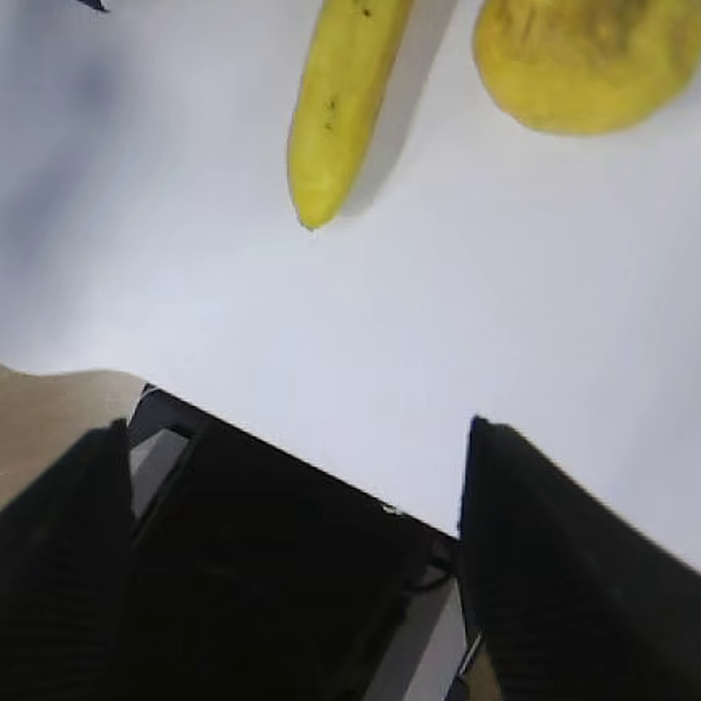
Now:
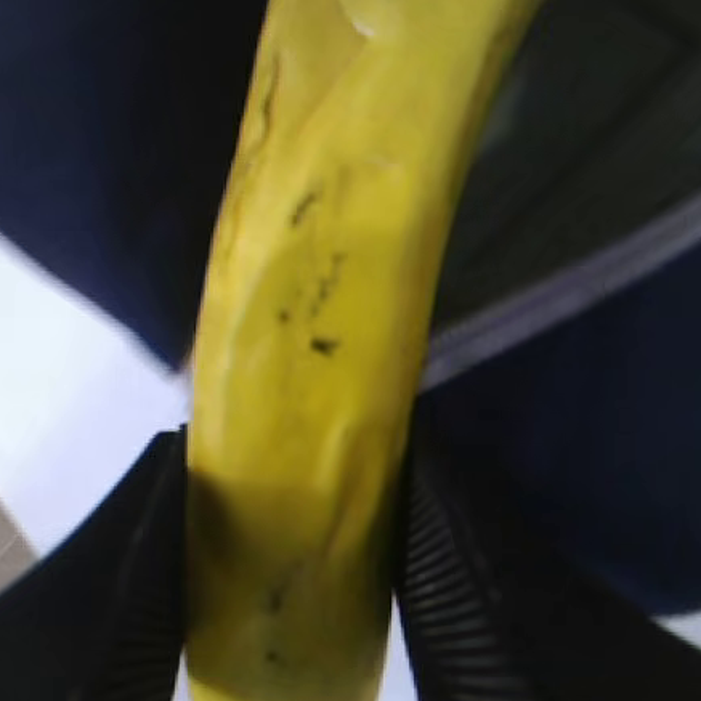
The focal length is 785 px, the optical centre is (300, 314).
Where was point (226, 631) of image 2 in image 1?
moved
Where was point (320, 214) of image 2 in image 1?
out of view
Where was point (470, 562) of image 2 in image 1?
on the gripper
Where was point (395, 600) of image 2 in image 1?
on the gripper
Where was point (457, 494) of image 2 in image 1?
on the gripper
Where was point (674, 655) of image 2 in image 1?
on the gripper
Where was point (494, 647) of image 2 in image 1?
on the gripper
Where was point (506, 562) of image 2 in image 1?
on the gripper
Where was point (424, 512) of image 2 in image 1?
on the gripper
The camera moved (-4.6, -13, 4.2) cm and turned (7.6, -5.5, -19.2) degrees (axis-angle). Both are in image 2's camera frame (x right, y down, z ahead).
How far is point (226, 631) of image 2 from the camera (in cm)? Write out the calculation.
Match in image 1: it moved, so can't triangulate
Depth by eye ≈ 10.5 cm
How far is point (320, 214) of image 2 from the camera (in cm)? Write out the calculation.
Match in image 1: out of view, so can't triangulate
Depth by eye ≈ 9.5 cm
